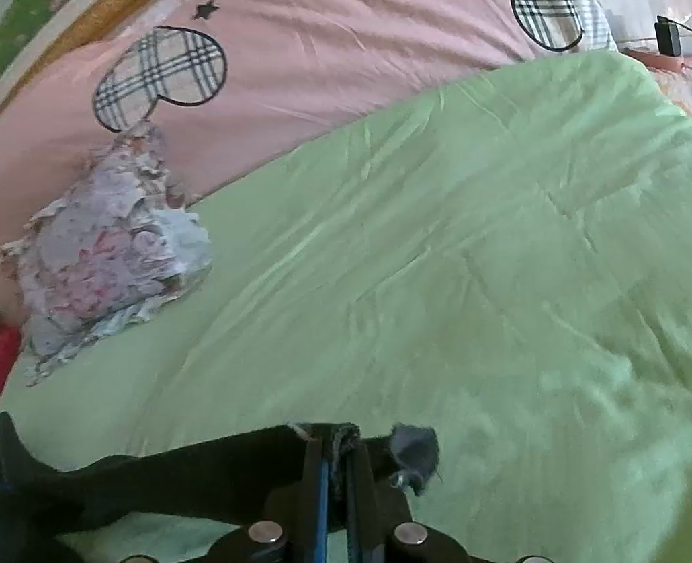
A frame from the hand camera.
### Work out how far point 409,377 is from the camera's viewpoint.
23.9 cm.

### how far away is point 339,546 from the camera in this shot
About 14.7 cm.

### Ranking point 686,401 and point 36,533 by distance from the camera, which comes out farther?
I think point 36,533.

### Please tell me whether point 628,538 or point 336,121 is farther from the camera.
My answer is point 336,121.

